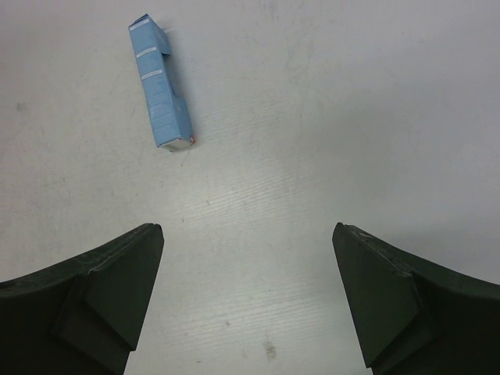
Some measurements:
Prompt: Quick one: depth of the light blue carton at <167, 108>?
Response: about 35.1 cm

Prompt: Align with the light blue carton at <167, 108>: left or right?
Response: left

